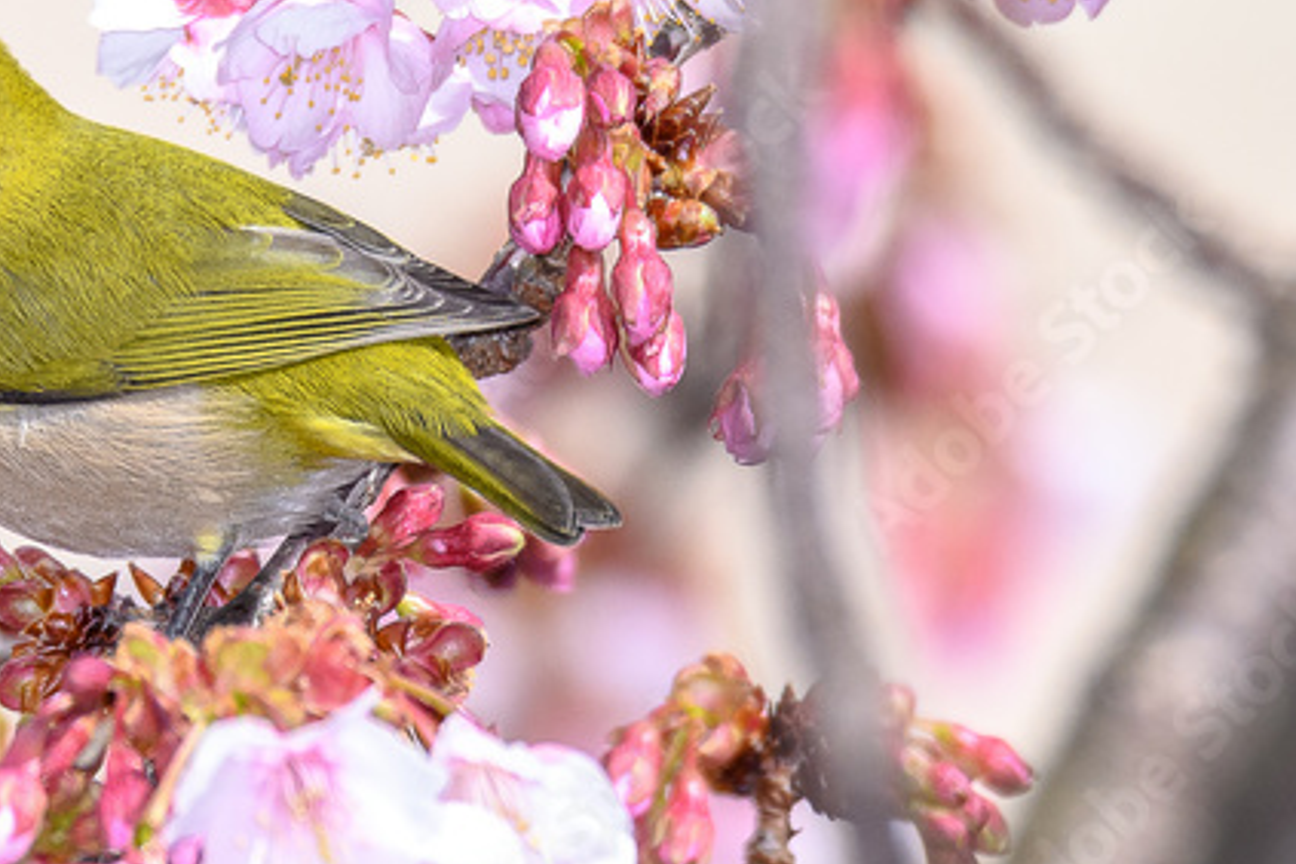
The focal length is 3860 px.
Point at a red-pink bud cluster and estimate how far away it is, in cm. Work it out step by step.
Location: (617, 191)
Edges: (602, 4), (648, 390)
Size in pixels = √((648 − 602)² + (390 − 4)²) = 389 px
Physical size ≈ 4.0 cm
Distance = focal length × physical size ÷ size in pixels = 3860 × 4.0 ÷ 389 = 39.7 cm
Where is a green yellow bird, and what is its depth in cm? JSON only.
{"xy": [117, 310], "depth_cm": 47.3}
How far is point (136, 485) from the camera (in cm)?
47.3
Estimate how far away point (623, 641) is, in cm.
63.0
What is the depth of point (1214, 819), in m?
0.301
